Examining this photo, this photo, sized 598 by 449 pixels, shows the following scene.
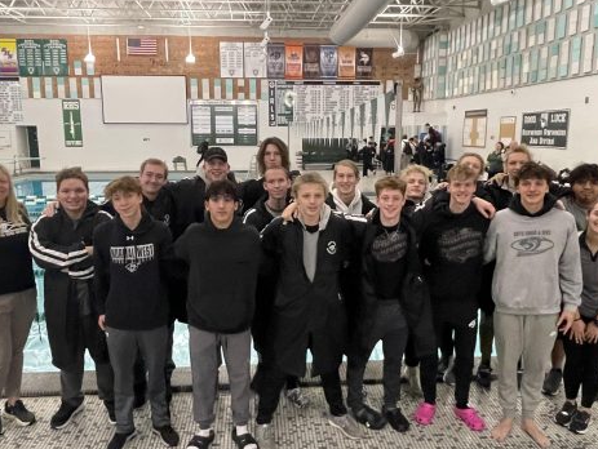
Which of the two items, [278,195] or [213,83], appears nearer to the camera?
[278,195]

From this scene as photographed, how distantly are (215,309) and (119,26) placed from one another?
721 inches

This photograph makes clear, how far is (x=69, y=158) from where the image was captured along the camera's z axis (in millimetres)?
18744

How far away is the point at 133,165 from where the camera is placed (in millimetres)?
18972

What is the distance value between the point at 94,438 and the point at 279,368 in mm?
1006

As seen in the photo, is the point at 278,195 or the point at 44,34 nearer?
the point at 278,195

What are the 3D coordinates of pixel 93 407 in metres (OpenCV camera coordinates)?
(-1.15, 1.03, 2.84)

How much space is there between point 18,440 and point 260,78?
1741 cm

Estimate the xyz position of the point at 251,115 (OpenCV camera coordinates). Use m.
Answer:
(-1.76, -4.02, 18.87)

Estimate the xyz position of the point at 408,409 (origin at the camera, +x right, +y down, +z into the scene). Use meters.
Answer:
(0.62, 1.04, 2.85)

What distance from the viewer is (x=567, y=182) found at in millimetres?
3066

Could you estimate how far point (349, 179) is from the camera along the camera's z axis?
2.92m

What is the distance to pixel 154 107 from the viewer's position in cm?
1846

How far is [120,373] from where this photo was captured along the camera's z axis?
8.09ft

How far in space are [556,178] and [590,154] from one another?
30.7 ft

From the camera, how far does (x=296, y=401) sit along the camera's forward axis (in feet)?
9.51

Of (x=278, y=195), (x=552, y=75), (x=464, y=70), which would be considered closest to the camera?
(x=278, y=195)

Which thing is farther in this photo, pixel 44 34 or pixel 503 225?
pixel 44 34

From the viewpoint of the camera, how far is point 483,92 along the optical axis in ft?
49.1

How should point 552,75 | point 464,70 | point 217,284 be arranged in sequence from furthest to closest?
point 464,70 → point 552,75 → point 217,284

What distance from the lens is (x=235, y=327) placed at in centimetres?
238

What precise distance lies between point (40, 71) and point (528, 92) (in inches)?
625

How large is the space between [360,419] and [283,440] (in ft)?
1.42
